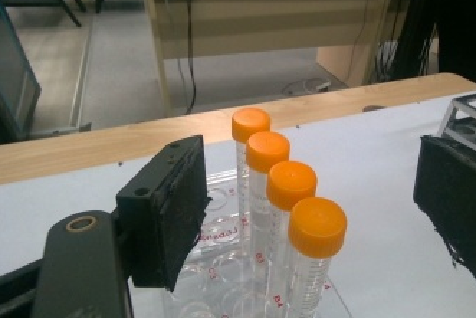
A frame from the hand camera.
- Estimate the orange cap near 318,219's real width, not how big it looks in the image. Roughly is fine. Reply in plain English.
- Approximately 2 cm.
